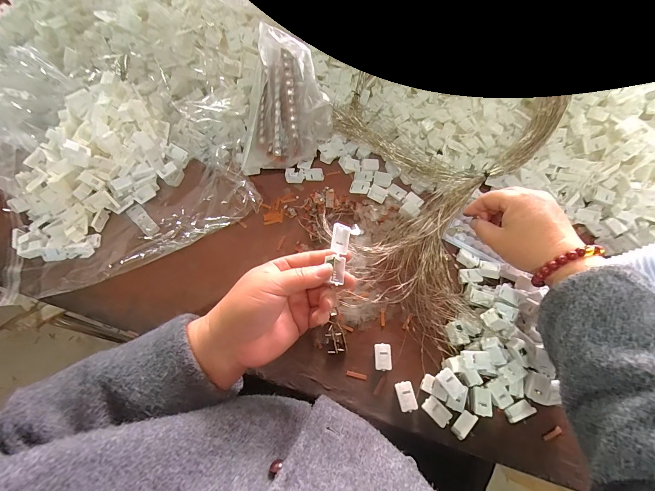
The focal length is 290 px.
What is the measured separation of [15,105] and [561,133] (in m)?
0.806

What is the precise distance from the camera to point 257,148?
0.395 meters

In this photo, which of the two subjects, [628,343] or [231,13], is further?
[231,13]

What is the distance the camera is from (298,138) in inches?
14.96

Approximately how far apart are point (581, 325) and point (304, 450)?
0.766 ft

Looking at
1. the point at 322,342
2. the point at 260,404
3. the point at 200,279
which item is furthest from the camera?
the point at 200,279

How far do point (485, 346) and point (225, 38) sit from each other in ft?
1.857

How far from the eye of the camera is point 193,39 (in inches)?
17.16

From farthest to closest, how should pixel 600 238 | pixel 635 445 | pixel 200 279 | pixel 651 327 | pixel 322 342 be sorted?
pixel 600 238
pixel 200 279
pixel 322 342
pixel 651 327
pixel 635 445

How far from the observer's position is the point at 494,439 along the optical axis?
29.9cm

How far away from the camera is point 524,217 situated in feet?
0.912

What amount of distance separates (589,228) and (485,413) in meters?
0.315

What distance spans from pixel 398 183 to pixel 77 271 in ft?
1.446

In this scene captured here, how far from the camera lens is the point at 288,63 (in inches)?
14.24

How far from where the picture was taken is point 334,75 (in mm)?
498

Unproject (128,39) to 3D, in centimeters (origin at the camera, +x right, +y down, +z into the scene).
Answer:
(-31.0, -32.1, 44.6)

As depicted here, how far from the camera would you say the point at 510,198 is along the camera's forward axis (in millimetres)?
292

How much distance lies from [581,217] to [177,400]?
1.777ft

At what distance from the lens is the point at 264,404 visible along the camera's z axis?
0.873 ft

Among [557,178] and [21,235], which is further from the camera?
[557,178]

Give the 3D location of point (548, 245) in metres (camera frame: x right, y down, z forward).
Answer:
(0.204, 0.000, 0.265)

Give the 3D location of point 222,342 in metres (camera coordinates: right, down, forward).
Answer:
(-0.082, 0.077, 0.225)

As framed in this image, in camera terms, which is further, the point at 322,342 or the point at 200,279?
the point at 200,279
